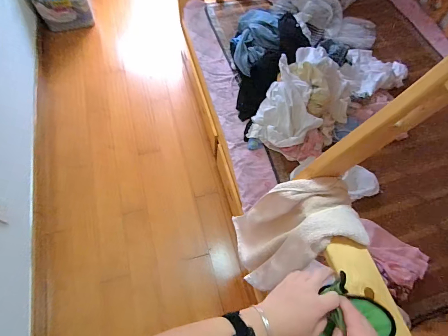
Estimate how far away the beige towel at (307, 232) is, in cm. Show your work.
Opposite edges: (238, 253), (351, 202)
Real size ~ 28.5 cm
Apparent size = sqrt((351 - 238)**2 + (253 - 202)**2) = 124 px
Focal length ~ 300 px
Distance from the camera = focal length * real size / apparent size = 300 * 28.5 / 124 = 69.0 cm
